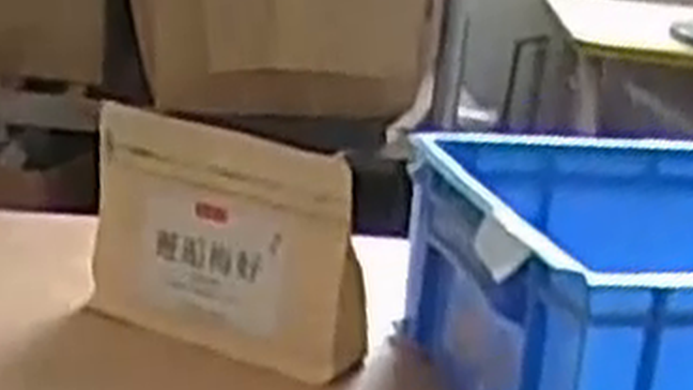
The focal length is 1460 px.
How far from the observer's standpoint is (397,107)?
2.017 m

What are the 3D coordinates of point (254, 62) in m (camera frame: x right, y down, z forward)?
(-0.121, -0.175, 1.961)

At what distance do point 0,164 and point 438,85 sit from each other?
0.661 m

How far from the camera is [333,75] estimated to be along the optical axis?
199.2cm

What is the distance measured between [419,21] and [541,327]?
128.8 cm

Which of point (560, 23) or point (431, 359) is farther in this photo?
point (560, 23)

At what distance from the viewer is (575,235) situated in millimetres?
928

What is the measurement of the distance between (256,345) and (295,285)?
0.045 meters

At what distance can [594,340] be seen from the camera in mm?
683

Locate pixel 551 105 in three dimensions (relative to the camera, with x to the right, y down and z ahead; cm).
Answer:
(34.5, -15.1, 245.7)

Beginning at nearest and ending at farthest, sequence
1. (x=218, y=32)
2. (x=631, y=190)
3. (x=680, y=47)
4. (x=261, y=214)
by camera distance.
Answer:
(x=261, y=214) < (x=631, y=190) < (x=218, y=32) < (x=680, y=47)

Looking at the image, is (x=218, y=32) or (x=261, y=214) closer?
(x=261, y=214)

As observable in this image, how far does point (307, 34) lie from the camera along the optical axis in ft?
6.422

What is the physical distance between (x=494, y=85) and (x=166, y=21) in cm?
67.3

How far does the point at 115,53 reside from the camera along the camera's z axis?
2130 mm

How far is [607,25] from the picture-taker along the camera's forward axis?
2359 mm

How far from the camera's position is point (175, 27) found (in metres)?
1.983

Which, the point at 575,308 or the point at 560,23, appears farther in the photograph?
the point at 560,23

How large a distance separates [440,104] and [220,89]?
0.992 ft

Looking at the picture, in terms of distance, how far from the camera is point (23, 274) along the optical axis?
37.40 inches

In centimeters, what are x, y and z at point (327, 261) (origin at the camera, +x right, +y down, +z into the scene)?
(-1.0, 3.7, 82.0)

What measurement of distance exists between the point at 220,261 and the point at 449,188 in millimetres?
147

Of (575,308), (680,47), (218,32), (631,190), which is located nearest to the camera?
(575,308)
